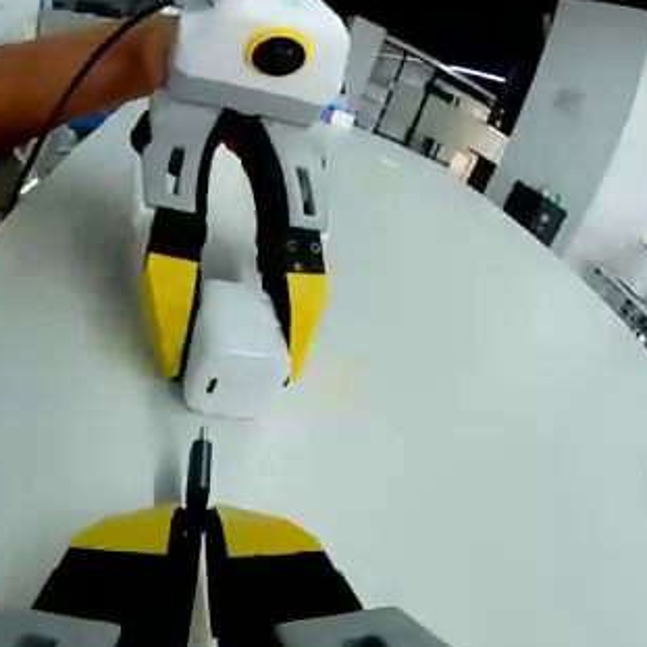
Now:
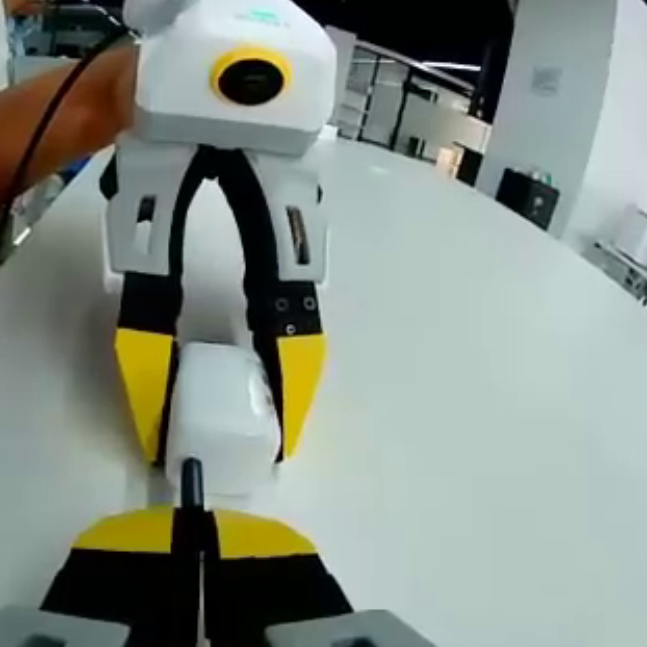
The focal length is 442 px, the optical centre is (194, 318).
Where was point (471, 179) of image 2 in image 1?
[481, 186]
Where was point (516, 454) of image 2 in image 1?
[495, 434]
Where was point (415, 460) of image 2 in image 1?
[401, 420]
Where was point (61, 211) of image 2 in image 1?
[78, 160]
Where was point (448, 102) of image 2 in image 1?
[469, 109]
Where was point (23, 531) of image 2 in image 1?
[36, 433]
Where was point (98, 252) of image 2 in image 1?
[126, 193]
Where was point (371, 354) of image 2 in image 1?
[368, 322]
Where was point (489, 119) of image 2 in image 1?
[508, 131]
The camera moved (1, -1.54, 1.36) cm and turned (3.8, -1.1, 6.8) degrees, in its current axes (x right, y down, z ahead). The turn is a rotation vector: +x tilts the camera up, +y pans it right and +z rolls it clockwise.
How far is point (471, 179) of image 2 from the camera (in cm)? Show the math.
In image 1: (481, 186)
Lens distortion: too large to triangulate
Estimated depth: about 310.1 cm
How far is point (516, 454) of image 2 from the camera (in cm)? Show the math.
In image 1: (495, 434)
Lens distortion: too large to triangulate
Estimated depth: about 18.9 cm
